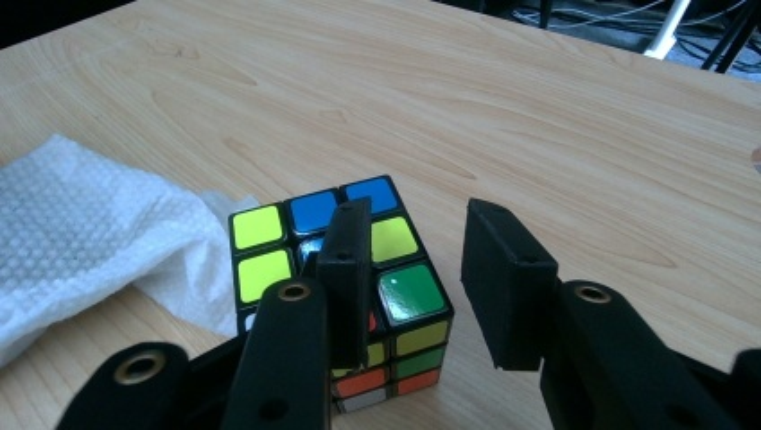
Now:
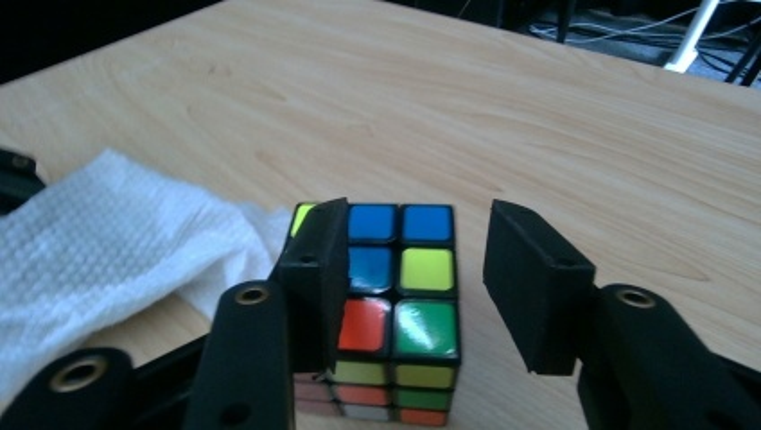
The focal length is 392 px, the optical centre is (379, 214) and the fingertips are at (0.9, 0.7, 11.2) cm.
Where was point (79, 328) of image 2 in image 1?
[23, 326]
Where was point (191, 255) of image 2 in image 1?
[148, 246]
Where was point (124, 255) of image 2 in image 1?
[75, 247]
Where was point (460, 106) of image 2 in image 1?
[435, 91]
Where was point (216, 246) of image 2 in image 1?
[176, 236]
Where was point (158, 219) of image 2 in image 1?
[113, 209]
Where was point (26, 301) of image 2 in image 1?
out of view
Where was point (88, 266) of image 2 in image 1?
[34, 259]
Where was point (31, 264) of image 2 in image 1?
out of view
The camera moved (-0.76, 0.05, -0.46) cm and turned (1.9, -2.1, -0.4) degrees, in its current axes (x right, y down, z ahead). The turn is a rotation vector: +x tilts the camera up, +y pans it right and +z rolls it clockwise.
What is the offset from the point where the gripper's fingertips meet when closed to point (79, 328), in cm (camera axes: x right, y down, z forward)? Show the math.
In image 1: (23, 326)
Lens distortion: small
With the camera's turn undone = (23, 326) rotated by (-1.9, 2.1, 0.4) degrees = (44, 334)
Disparity in x = 44 - 79 = -35 px
Pixels from centre = 44 - 379 = -335 px
Depth = (focal length * move right - pixels from centre * move ahead) / disparity = (392 * (-0.76) - (-335) * (-0.46)) / (-35) = (-297.92 - 154.1) / (-35) = -452.02 / (-35) = 12.9 cm
Right of the camera = (x - centre x) * depth / focal length = (79 - 379) * 12.9 / 392 = -9.9 cm
Down from the camera = (y - centre y) * depth / focal length = (328 - 214) * 12.9 / 392 = 3.8 cm
Offset = (right, down, depth) - fingertips = (-9.9, 3.8, 12.9) - (0.9, 0.7, 11.2) = (-10.8, 3.1, 1.7) cm
Between the fingers? no
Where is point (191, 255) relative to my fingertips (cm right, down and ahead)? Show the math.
In image 1: (148, 246)
Lens distortion: small
With the camera's turn undone = (148, 246) rotated by (-1.9, 2.1, 0.4) degrees = (166, 257)
Disparity in x = 166 - 191 = -25 px
Pixels from centre = 166 - 379 = -213 px
Depth = (focal length * move right - pixels from centre * move ahead) / disparity = (392 * (-0.76) - (-213) * (-0.46)) / (-25) = (-297.92 - 97.98) / (-25) = -395.9 / (-25) = 15.8 cm
Right of the camera = (x - centre x) * depth / focal length = (191 - 379) * 15.8 / 392 = -7.6 cm
Down from the camera = (y - centre y) * depth / focal length = (255 - 214) * 15.8 / 392 = 1.7 cm
Offset = (right, down, depth) - fingertips = (-7.6, 1.7, 15.8) - (0.9, 0.7, 11.2) = (-8.5, 1.0, 4.6) cm
Between the fingers? no
